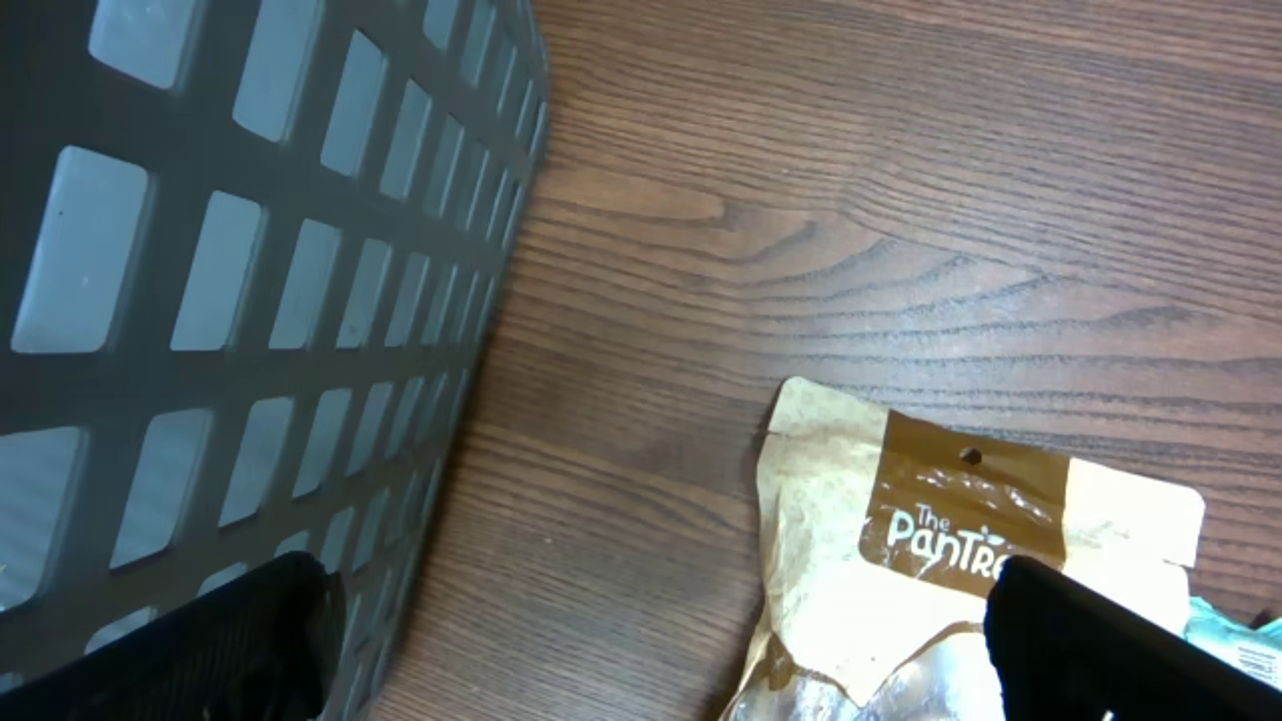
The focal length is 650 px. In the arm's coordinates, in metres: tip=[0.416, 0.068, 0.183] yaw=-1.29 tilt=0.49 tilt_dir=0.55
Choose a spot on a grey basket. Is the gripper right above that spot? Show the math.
Grey basket: at (273, 153)
Spot straight below the gripper: (701, 449)
Error right in the image ≈ -0.067 m
Error up in the image ≈ 0.070 m
Image right, in the arm's axes = (cos(yaw), sin(yaw)) = (cos(-1.29), sin(-1.29)) = (0.277, -0.961)
Image up, in the arm's axes = (-sin(yaw), cos(yaw)) = (0.961, 0.277)
Move = error right * image right + error up * image up = -0.067 * (0.277, -0.961) + 0.070 * (0.961, 0.277) = (0.049, 0.084) m
New position = tip + move = (0.416, 0.068) + (0.049, 0.084) = (0.465, 0.152) m
Length of the move = sqrt(0.049^2 + 0.084^2) = 0.097 m
Lined up (within 0.02 m)? 0.097 >= 0.02, so no
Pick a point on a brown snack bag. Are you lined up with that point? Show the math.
Brown snack bag: at (906, 501)
Spot straight below the gripper: (701, 449)
Error right in the image ≈ 0.078 m
Error up in the image ≈ -0.015 m
Image right, in the arm's axes = (cos(yaw), sin(yaw)) = (cos(-1.29), sin(-1.29)) = (0.277, -0.961)
Image up, in the arm's axes = (-sin(yaw), cos(yaw)) = (0.961, 0.277)
Move = error right * image right + error up * image up = 0.078 * (0.277, -0.961) + (-0.015) * (0.961, 0.277) = (0.007, -0.079) m
New position = tip + move = (0.416, 0.068) + (0.007, -0.079) = (0.423, -0.011) m
Length of the move = sqrt(0.007^2 + (-0.079)^2) = 0.079 m
Lined up (within 0.02 m)? 0.079 >= 0.02, so no
